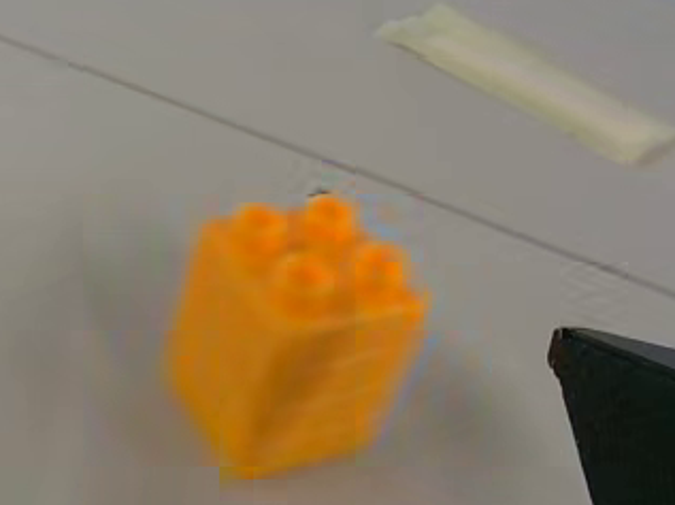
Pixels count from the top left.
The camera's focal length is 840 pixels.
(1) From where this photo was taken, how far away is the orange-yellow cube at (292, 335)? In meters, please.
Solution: Somewhere near 0.140 m.
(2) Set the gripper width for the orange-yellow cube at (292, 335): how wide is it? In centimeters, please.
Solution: Maybe 5.1 cm.
